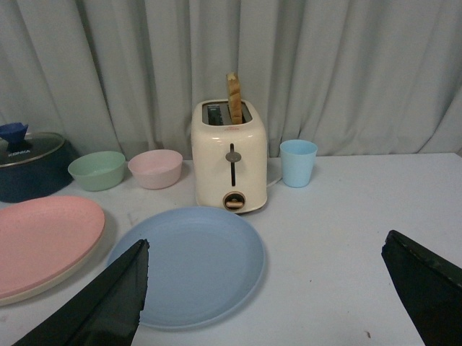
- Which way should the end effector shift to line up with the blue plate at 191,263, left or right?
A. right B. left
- B
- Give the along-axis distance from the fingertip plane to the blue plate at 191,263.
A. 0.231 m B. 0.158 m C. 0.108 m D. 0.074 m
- A
